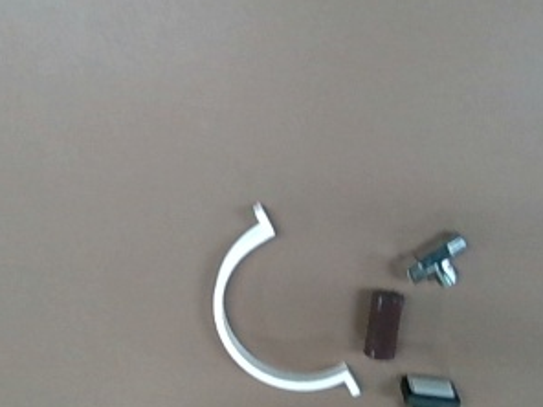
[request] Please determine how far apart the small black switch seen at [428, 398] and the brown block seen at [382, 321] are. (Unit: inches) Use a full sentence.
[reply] distance from the small black switch seen at [428, 398] to the brown block seen at [382, 321] is roughly 3.3 inches
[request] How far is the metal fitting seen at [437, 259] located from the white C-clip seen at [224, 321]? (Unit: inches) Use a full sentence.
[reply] Taking depth into account, the metal fitting seen at [437, 259] and the white C-clip seen at [224, 321] are 7.9 inches apart.
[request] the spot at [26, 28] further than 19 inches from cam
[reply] Yes
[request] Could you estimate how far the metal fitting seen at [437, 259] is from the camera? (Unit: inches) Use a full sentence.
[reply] The distance between the lens and the metal fitting seen at [437, 259] is 25.4 inches.
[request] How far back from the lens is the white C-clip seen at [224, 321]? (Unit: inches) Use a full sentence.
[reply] The depth at the white C-clip seen at [224, 321] is 25.8 inches.
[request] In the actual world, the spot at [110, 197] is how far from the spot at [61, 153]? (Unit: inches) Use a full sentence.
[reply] Going straight from the spot at [110, 197] to the spot at [61, 153] covers 2.4 inches.
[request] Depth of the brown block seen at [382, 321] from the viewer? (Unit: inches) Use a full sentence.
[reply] Seen from the camera, the brown block seen at [382, 321] lies at a depth of 25.6 inches.
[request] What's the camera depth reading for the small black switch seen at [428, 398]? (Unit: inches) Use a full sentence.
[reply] In camera coordinates, the small black switch seen at [428, 398] has a depth of 25.9 inches.
